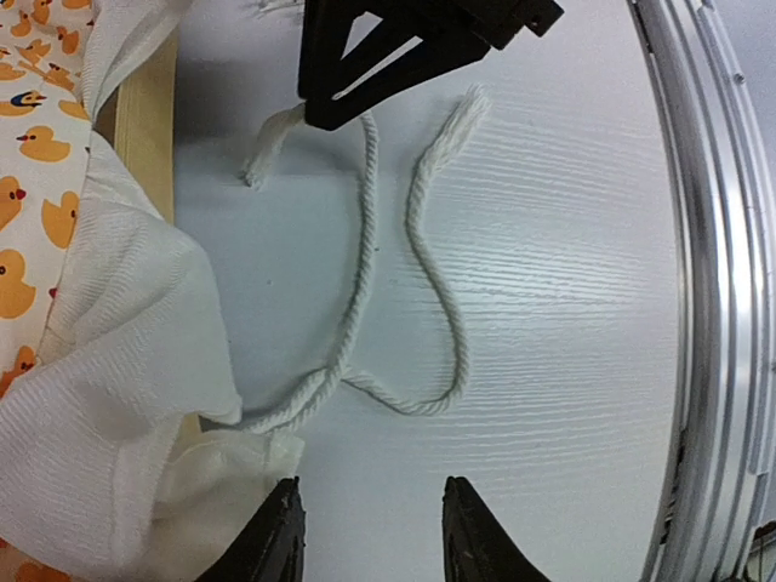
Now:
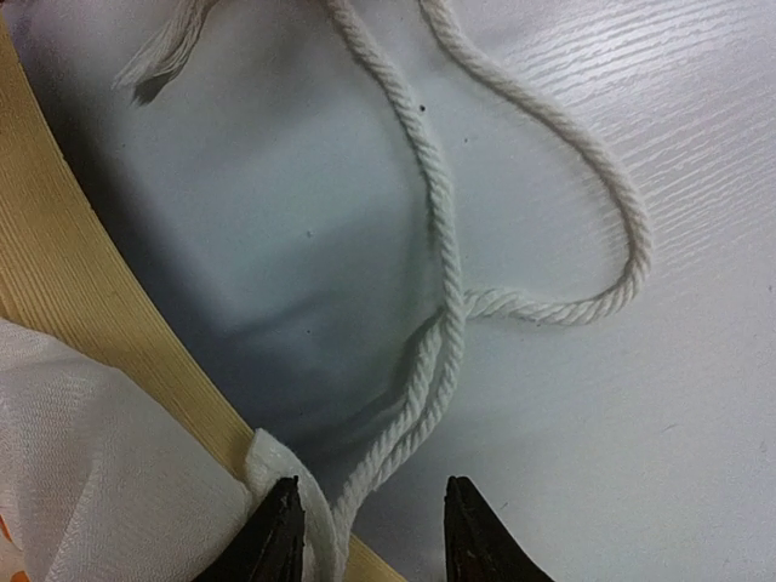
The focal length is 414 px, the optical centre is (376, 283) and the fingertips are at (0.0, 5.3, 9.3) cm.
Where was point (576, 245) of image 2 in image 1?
[423, 367]
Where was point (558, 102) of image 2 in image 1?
[450, 285]
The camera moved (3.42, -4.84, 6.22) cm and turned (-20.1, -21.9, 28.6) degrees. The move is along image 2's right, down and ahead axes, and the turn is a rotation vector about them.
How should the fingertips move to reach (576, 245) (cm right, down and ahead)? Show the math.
Same point in image 1: (423, 367)
Lens distortion: noticeable, but triangulation still works here
Without the rotation = (423, 367) rotated by (20.1, 21.9, -28.6) degrees = (597, 145)
Shift in y = 145 - 245 = -100 px
Pixels from centre = 145 - 283 = -138 px
Depth = (focal length * move down - pixels from centre * move ahead) / shift = (414 * (-4.84) - (-138) * 6.22) / (-100) = (-2003.76 - (-858.36)) / (-100) = -1145.4 / (-100) = 11.5 cm
Right of the camera ≈ 6.1 cm
Down from the camera ≈ -1.1 cm
From the fingertips = (right, down, depth) - fingertips = (6.1, -1.1, 11.5) - (0.0, 5.3, 9.3) = (6.1, -6.4, 2.2) cm
Would the fingertips close on that exact spot? no
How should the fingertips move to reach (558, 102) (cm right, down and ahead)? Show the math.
Same point in image 1: (450, 285)
Lens distortion: too large to triangulate
Depth ≈ 10.9 cm
Right of the camera ≈ 5.5 cm
Down from the camera ≈ -5.5 cm
From the fingertips = (right, down, depth) - fingertips = (5.5, -5.5, 10.9) - (0.0, 5.3, 9.3) = (5.5, -10.8, 1.6) cm
Would the fingertips close on that exact spot? no
